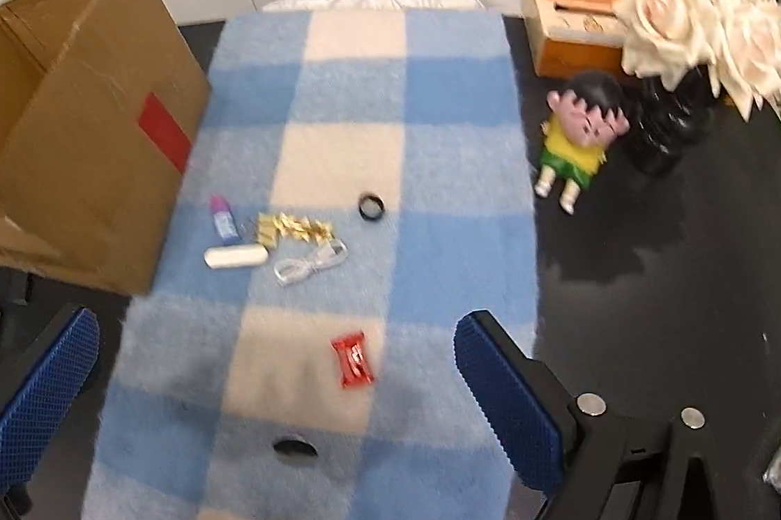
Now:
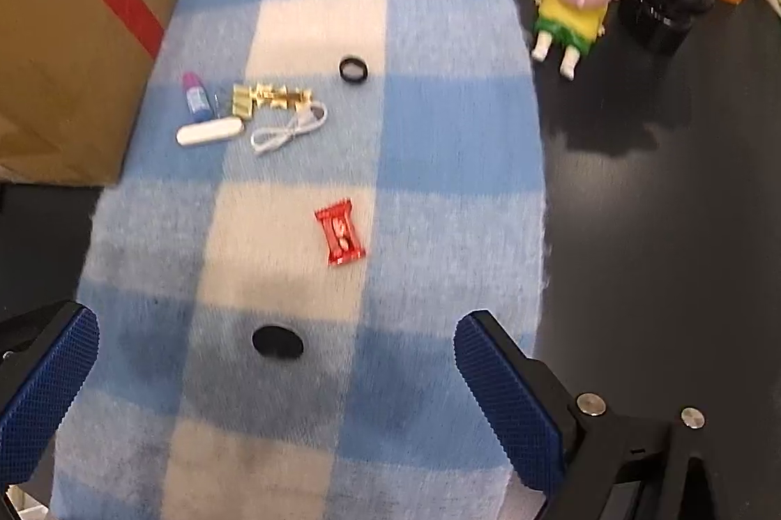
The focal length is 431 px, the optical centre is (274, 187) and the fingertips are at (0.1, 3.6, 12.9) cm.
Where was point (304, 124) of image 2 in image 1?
[324, 258]
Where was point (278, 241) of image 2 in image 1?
[298, 362]
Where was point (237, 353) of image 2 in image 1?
[257, 456]
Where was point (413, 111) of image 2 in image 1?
[424, 248]
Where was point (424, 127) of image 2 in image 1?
[432, 265]
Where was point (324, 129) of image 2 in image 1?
[343, 264]
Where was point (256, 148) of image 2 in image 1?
[280, 278]
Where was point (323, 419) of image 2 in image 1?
[331, 512]
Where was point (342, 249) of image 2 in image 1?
[354, 375]
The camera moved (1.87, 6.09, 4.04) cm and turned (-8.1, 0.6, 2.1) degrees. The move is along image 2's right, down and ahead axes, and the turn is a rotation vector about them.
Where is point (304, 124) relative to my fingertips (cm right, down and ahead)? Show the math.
Match in image 1: (324, 258)
Lens distortion: small
Without the rotation = (324, 258) rotated by (8.1, -0.6, -2.1) degrees = (320, 195)
Disparity in y = 195 - 124 = 71 px
Pixels from centre = 195 - 187 = 8 px
Depth = (focal length × move down - pixels from centre × move ahead) / disparity = (431 × 6.09 - 8 × 4.04) / 71 = (2624.79 - 32.32) / 71 = 2592.47 / 71 = 36.5 cm
Right of the camera = (x - centre x) × depth / focal length = (304 - 274) × 36.5 / 431 = 2.5 cm
Down from the camera = (y - centre y) × depth / focal length = (124 - 187) × 36.5 / 431 = -5.3 cm
Offset = (right, down, depth) - fingertips = (2.5, -5.3, 36.5) - (0.1, 3.6, 12.9) = (2.4, -8.9, 23.6) cm
Between the fingers? no
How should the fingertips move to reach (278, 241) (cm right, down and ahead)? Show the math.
Match in image 1: (298, 362)
Lens distortion: too large to triangulate
Estimated depth ≈ 33.7 cm
Right of the camera = (x - centre x) × depth / focal length = (278 - 274) × 33.7 / 431 = 0.3 cm
Down from the camera = (y - centre y) × depth / focal length = (241 - 187) × 33.7 / 431 = 4.2 cm
Offset = (right, down, depth) - fingertips = (0.3, 4.2, 33.7) - (0.1, 3.6, 12.9) = (0.2, 0.6, 20.8) cm
Between the fingers? no
